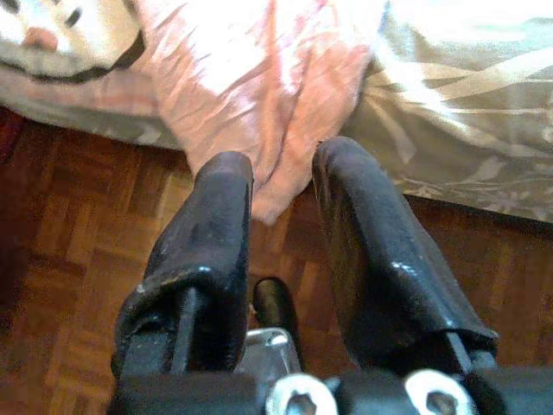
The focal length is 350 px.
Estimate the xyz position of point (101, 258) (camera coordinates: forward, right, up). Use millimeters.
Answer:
(711, -355, -107)

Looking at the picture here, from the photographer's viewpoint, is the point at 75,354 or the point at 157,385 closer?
the point at 157,385

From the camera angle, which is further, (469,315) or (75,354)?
(75,354)

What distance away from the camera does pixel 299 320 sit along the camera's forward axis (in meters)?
0.677

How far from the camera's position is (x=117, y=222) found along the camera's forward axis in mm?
714

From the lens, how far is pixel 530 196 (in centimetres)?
40.8

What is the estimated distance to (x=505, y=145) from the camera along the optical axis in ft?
1.026

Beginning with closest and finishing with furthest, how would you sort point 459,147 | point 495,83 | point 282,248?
point 495,83 < point 459,147 < point 282,248

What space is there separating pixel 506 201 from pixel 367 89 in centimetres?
27.4

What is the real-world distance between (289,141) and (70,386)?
709 mm

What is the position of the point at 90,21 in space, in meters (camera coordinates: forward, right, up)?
(0.291, -0.155, 0.157)

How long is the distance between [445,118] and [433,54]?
5.5 cm

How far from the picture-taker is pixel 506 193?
1.334 ft

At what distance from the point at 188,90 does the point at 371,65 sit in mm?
161

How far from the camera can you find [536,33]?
0.270 m

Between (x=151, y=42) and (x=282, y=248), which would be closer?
(x=151, y=42)

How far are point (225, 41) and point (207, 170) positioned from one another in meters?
0.244

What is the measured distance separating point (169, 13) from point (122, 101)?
11.1 cm

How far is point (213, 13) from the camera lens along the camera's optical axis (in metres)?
0.280

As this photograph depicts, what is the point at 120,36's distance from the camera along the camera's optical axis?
0.971 feet

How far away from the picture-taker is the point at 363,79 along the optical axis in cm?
28.9

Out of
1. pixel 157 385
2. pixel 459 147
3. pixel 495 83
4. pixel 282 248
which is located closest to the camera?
pixel 157 385

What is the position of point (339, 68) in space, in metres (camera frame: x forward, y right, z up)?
(0.287, 0.055, 0.115)
